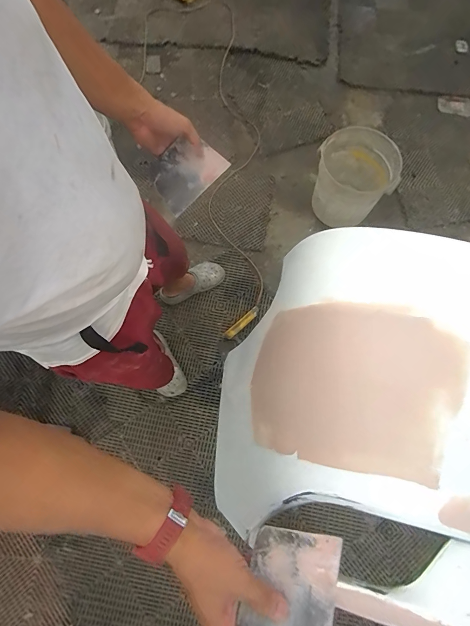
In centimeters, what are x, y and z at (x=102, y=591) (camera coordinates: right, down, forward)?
(-45.2, 95.7, 115.9)

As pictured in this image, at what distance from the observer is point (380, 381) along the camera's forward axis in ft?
1.375

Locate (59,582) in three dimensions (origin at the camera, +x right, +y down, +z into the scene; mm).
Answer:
(-608, 936, 1180)

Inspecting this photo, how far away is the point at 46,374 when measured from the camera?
136.5cm

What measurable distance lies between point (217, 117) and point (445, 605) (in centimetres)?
195.3

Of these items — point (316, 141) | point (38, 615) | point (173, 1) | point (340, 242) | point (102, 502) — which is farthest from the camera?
point (173, 1)

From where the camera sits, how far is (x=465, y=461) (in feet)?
1.194

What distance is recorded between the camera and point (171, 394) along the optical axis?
1323 mm

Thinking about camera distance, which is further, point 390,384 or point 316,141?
point 316,141

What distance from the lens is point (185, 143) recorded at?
0.656 m

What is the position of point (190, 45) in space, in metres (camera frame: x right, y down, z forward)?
(-0.233, -1.412, 1.860)

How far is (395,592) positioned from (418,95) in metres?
2.178

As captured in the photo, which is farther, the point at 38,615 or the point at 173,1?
the point at 173,1

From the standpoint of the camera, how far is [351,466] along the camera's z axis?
40.5 centimetres

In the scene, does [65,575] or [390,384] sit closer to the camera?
[390,384]

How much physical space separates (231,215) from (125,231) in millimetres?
1256

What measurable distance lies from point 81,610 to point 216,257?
1.395m

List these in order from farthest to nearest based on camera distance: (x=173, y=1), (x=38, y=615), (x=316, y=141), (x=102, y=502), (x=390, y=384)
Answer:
(x=173, y=1)
(x=316, y=141)
(x=38, y=615)
(x=390, y=384)
(x=102, y=502)

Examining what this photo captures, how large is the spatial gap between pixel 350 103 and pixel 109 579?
2362 millimetres

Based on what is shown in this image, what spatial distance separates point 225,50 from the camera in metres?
1.825

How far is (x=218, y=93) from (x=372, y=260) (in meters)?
1.634

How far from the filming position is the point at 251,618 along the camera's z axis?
0.355m

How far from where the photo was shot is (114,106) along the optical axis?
538 millimetres
